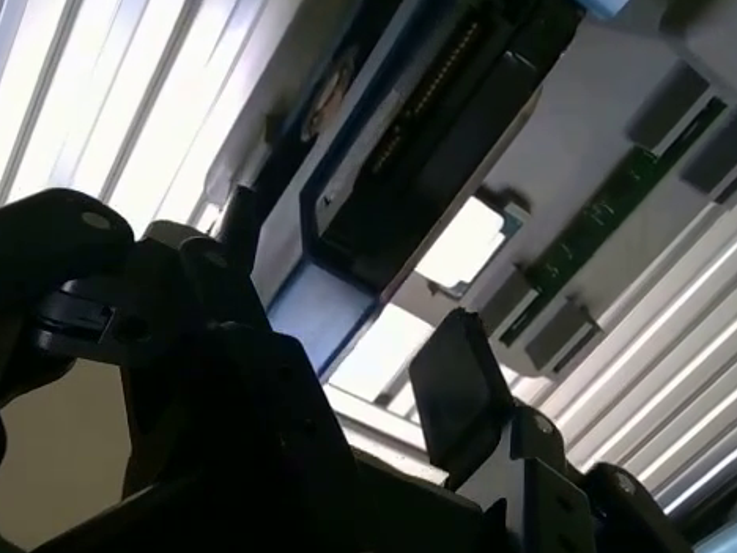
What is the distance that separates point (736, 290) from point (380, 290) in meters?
0.275

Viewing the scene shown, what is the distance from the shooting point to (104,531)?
0.065 m

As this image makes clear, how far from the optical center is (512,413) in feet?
0.414

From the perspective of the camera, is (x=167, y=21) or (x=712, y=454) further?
(x=712, y=454)

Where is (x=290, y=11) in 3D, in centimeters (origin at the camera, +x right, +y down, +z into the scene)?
(-3.1, -10.6, 25.2)

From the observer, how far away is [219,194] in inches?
11.05

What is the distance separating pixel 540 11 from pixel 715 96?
18.0 centimetres

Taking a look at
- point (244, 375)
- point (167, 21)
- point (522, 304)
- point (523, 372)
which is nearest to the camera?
point (244, 375)

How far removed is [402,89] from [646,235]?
218mm

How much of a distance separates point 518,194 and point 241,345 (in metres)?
0.222

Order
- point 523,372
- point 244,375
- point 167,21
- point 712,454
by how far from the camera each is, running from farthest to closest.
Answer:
point 712,454
point 523,372
point 167,21
point 244,375

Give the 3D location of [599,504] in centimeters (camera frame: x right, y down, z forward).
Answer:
(4.2, 4.2, 11.5)

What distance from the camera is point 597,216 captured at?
0.946 ft

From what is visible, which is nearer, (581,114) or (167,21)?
(167,21)

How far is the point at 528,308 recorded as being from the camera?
0.300m

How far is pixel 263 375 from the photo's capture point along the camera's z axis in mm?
87

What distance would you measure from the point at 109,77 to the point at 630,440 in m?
0.347

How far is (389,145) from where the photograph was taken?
4.92 inches

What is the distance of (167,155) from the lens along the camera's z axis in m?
0.275

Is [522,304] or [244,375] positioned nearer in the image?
[244,375]

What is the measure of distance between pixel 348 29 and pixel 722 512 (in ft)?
1.240

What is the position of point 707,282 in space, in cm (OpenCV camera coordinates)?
(17.4, 0.4, 33.2)

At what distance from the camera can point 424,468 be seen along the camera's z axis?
0.380 meters
